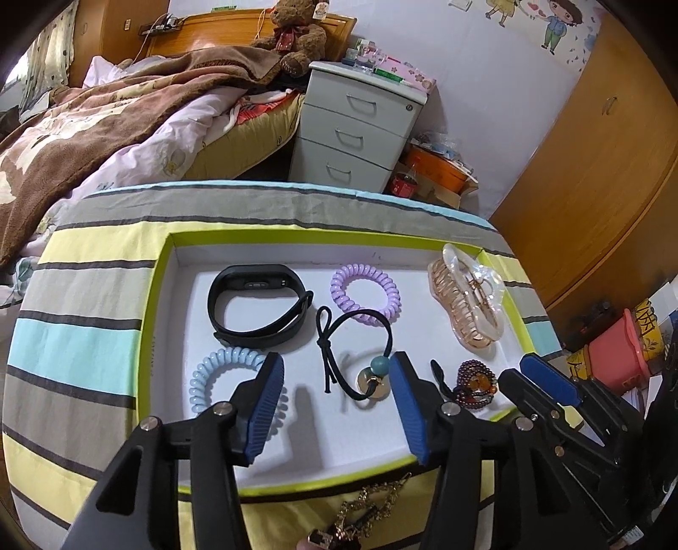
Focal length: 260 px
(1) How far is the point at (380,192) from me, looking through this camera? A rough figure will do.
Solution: About 924 mm.
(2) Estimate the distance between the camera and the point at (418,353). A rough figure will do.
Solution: About 176 mm.
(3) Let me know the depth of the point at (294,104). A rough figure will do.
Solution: About 730 mm.
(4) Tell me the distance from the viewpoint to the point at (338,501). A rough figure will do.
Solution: About 109 mm.
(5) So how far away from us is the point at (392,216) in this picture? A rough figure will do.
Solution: About 267 mm.
